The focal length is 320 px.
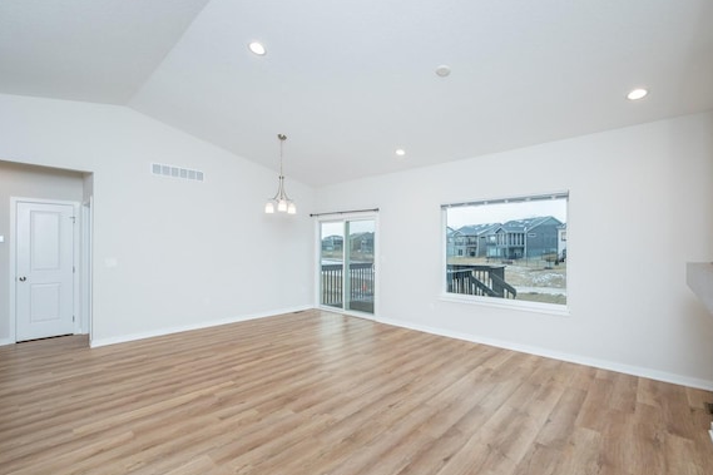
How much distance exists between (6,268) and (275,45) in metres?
5.22

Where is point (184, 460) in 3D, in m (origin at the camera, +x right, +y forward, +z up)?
(-1.14, 2.13, -1.50)

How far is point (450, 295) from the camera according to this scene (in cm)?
503

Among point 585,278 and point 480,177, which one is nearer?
point 585,278

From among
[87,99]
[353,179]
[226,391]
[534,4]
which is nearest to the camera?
[534,4]

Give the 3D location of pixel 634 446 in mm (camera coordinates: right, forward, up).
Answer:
(2007, 2118, -1509)

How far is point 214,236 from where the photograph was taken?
230 inches

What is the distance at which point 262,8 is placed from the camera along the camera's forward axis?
2839mm

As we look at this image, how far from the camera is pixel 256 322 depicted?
595 centimetres

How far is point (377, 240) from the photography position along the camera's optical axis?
6035 mm

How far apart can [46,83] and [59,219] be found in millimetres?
2339

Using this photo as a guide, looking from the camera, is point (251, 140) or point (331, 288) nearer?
point (251, 140)

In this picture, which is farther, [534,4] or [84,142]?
[84,142]

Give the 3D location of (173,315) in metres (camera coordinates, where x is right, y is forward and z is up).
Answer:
(-3.00, 5.34, -1.30)

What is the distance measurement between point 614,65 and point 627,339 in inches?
112

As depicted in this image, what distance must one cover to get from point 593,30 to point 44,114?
6240mm

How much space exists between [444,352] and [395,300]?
1682mm

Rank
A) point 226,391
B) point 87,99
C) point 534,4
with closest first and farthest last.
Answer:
point 534,4 < point 226,391 < point 87,99

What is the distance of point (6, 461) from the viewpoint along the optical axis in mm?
2175

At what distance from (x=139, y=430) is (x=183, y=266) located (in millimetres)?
3370

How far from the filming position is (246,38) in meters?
3.21

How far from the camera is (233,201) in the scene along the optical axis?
6065 millimetres

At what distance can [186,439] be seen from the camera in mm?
2369
